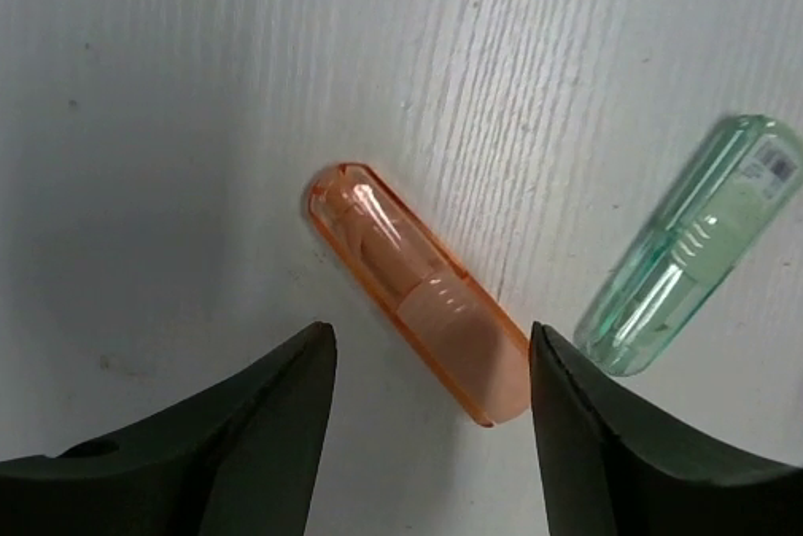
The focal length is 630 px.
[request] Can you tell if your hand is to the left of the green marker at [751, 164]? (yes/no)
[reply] yes
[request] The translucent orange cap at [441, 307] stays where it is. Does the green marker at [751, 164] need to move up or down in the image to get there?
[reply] down
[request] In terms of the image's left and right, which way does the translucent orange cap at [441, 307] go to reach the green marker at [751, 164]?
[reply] right
